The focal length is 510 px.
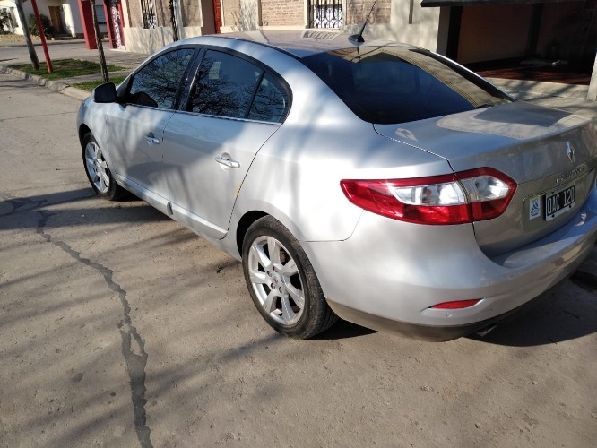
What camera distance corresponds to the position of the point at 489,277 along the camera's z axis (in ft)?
7.20

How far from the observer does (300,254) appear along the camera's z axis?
2598 millimetres

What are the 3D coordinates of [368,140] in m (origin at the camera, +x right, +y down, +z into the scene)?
(0.33, -0.40, 2.41)

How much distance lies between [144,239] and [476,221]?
117 inches

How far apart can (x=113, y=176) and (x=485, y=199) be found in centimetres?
359

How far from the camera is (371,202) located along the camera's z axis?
7.38 ft

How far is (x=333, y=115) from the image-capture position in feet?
8.59

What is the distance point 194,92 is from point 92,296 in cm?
154

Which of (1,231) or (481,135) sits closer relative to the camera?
(481,135)

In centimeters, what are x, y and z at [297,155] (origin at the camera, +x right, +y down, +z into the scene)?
(-1, -34, 257)

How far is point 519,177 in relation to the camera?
228 cm

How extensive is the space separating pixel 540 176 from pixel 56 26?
48564 millimetres

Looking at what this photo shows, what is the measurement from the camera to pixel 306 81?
9.09ft

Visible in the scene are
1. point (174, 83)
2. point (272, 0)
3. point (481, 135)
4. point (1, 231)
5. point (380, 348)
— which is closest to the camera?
point (481, 135)

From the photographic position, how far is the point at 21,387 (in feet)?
8.65

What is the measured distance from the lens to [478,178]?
219 centimetres

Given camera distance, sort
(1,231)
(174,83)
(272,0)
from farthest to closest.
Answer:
(272,0) → (1,231) → (174,83)

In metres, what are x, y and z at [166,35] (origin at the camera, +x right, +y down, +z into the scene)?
(-5.10, -7.28, 19.72)

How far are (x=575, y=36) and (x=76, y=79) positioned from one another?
14403mm

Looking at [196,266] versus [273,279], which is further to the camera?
[196,266]

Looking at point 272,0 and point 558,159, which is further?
point 272,0

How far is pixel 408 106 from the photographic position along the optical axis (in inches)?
109

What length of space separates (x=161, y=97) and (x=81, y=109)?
1.77 meters
